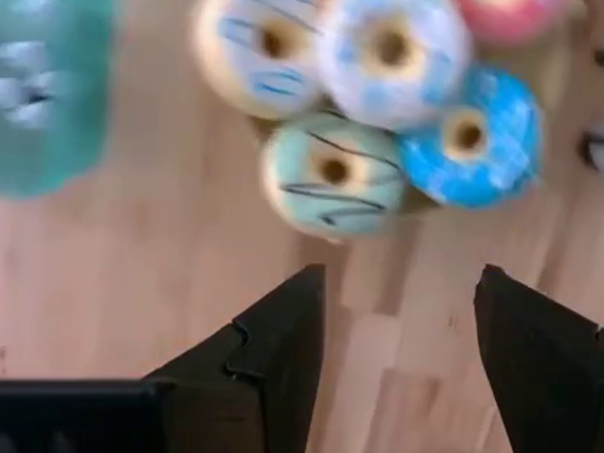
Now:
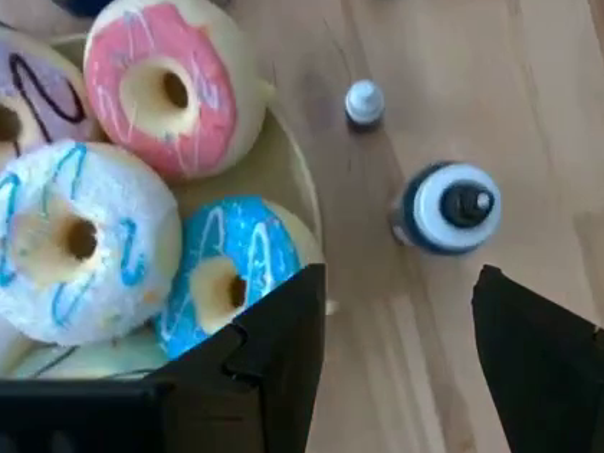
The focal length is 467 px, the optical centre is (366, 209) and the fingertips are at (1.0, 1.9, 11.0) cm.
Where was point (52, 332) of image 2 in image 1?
[357, 108]
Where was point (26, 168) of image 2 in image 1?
out of view
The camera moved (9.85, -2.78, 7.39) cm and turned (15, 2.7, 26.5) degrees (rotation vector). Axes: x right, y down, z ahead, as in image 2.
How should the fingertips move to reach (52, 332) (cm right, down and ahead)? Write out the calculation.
Match in image 1: (357, 108)
Lens distortion: small
Without the rotation = (357, 108) rotated by (-15, -2.7, -26.5) degrees = (320, 247)
Shift in x = 320 - 52 = 268 px
Pixels from centre = 320 - 366 = -46 px
Depth = (focal length × move right - pixels from centre × move ahead) / shift = (467 × 9.85 - (-46) × 7.39) / 268 = (4599.95 - (-339.94)) / 268 = 4939.89 / 268 = 18.4 cm
Right of the camera = (x - centre x) × depth / focal length = (52 - 366) × 18.4 / 467 = -12.4 cm
Down from the camera = (y - centre y) × depth / focal length = (332 - 209) × 18.4 / 467 = 4.8 cm
Offset = (right, down, depth) - fingertips = (-12.4, 4.8, 18.4) - (1.0, 1.9, 11.0) = (-13.4, 2.9, 7.4) cm
Would the fingertips close on that exact spot? no
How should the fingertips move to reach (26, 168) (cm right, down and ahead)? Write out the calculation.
Match in image 1: out of view, so can't triangulate
Estimated depth ≈ 18.6 cm
Right of the camera ≈ -13.7 cm
Down from the camera ≈ -1.6 cm
Offset = (right, down, depth) - fingertips = (-13.7, -1.6, 18.6) - (1.0, 1.9, 11.0) = (-14.7, -3.5, 7.6) cm
Would the fingertips close on that exact spot? no
